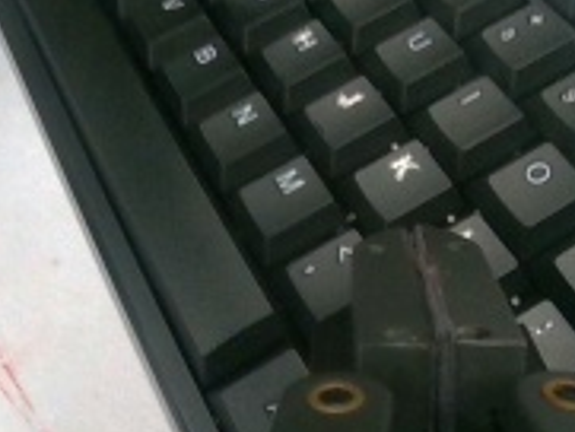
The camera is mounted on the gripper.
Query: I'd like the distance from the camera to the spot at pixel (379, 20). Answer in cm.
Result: About 14.3 centimetres.
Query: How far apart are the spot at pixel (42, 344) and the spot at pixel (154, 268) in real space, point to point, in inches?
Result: About 1.3 inches.
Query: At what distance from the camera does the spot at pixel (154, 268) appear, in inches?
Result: About 5.0 inches.
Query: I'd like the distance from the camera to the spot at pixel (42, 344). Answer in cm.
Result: About 14.3 centimetres.
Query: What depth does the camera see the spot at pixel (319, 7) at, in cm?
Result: About 15.3 centimetres.
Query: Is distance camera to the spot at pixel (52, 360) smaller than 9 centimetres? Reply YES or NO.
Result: NO.
